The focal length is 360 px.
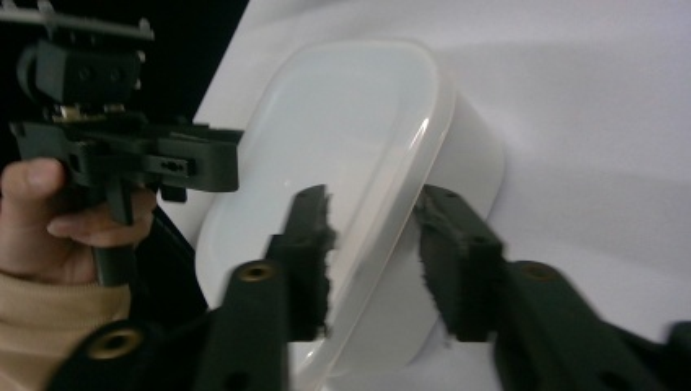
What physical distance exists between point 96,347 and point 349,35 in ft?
0.843

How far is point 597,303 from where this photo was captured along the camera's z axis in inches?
4.43

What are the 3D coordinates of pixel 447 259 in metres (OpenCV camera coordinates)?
(0.022, 0.014, 0.075)

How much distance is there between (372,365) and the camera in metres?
0.137

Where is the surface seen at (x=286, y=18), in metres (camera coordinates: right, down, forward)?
(-0.059, -0.177, 0.354)

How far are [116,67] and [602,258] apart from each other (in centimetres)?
26.6

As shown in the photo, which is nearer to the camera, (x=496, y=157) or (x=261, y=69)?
(x=496, y=157)

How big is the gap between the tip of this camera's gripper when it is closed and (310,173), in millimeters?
34

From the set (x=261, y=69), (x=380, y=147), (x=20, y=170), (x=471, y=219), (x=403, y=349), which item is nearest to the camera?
(x=471, y=219)

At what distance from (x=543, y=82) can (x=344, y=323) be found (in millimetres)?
127

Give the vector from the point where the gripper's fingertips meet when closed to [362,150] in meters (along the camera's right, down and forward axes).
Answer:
(-0.003, -0.021, 0.004)

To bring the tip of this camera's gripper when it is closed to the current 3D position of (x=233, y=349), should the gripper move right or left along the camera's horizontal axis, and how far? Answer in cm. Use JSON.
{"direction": "left", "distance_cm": 2.6}

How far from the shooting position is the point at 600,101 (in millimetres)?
131

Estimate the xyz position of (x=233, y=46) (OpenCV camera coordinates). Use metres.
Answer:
(-0.137, -0.184, 0.436)

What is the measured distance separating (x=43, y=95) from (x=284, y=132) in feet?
0.509

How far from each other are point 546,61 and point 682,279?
0.096 metres

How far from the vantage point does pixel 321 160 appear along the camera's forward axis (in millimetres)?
130

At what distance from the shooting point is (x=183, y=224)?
36.4 cm

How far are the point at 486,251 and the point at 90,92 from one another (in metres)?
0.238

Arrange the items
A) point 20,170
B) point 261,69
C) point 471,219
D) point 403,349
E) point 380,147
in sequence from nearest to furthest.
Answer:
point 471,219 → point 380,147 → point 403,349 → point 20,170 → point 261,69

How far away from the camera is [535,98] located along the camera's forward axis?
5.86 inches

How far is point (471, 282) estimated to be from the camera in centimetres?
6.9

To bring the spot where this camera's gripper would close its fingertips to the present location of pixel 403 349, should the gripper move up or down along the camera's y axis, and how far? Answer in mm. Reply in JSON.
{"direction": "down", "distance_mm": 55}

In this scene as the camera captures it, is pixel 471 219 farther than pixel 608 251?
No

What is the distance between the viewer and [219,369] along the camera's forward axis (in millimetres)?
50

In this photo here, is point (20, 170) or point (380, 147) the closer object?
point (380, 147)

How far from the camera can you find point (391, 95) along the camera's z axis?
4.52 inches
